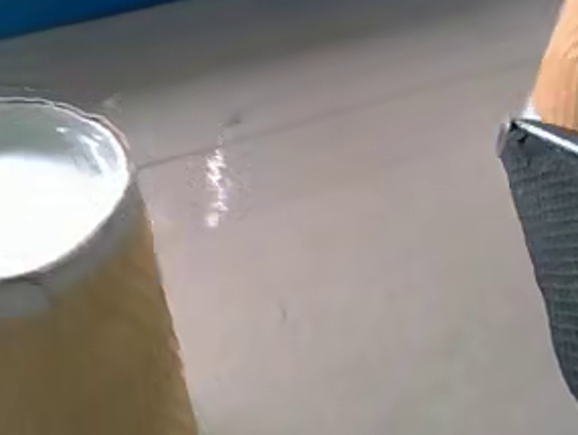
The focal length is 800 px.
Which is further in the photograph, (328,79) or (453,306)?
(328,79)

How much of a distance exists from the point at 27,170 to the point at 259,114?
190 millimetres

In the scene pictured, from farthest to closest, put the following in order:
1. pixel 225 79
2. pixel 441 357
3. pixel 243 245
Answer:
pixel 225 79 → pixel 243 245 → pixel 441 357

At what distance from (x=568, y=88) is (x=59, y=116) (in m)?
0.172

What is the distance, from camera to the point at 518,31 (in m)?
0.360

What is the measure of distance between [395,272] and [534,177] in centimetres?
14.1

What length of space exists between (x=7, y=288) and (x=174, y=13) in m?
0.296

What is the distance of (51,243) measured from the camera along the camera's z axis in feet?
0.385

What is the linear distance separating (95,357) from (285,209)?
0.143 metres

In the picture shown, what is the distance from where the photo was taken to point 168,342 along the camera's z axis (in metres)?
0.148

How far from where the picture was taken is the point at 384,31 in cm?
36.4

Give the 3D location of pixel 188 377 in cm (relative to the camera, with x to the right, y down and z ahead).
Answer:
(-2.6, 4.0, 20.7)

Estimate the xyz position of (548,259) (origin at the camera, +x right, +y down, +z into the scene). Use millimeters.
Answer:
(29, 5, 99)

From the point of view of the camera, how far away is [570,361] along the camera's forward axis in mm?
96

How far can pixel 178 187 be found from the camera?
10.90 inches

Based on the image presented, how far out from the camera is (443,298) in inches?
9.10

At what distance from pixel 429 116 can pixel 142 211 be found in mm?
191

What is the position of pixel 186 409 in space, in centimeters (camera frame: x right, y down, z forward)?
(-2.0, 3.8, 16.1)

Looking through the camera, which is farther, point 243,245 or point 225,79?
point 225,79

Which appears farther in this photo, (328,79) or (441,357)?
(328,79)

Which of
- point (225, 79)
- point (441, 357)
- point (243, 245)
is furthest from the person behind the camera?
point (225, 79)

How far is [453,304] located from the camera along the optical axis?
229mm

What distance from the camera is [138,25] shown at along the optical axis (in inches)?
14.77
